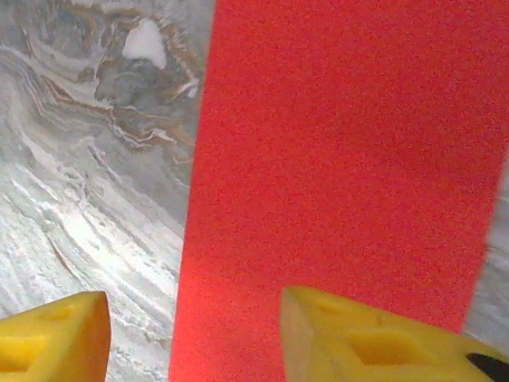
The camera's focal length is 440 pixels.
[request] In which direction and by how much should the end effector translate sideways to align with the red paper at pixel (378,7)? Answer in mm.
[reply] Right: 58mm.
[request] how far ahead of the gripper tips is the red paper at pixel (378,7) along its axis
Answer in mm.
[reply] 70mm.
